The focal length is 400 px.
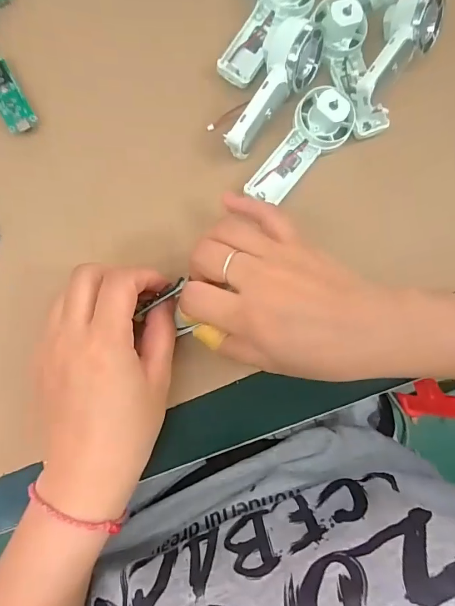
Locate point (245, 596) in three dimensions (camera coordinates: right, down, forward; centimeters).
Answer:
(0.9, 14.1, 19.3)

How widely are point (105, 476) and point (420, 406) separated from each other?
3.219 feet

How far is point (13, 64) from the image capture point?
25.6 cm

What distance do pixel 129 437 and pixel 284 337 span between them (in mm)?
94

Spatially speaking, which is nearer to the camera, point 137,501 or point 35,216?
point 35,216

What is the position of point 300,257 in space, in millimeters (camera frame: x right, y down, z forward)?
(39, -25, 220)

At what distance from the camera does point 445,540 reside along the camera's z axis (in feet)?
0.60

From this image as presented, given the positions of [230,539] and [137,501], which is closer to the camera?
[230,539]

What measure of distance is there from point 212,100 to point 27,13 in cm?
13.1

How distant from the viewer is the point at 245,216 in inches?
9.50

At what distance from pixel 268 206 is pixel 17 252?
0.16 metres

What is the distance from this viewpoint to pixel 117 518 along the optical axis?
20.9 cm

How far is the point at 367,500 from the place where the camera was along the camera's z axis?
230mm

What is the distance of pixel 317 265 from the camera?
0.716 feet

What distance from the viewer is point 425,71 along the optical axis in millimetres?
299

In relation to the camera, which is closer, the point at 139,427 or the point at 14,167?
the point at 139,427

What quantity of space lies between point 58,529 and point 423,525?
7.06 inches

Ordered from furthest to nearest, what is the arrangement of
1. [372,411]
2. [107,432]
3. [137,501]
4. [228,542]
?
[372,411]
[137,501]
[228,542]
[107,432]

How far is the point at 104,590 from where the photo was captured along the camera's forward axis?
240 millimetres

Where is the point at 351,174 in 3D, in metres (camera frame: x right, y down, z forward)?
(0.091, -0.095, 0.299)

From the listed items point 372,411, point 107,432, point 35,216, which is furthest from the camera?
point 372,411

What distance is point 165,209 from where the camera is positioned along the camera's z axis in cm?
26.8

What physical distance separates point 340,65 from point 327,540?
0.30 meters
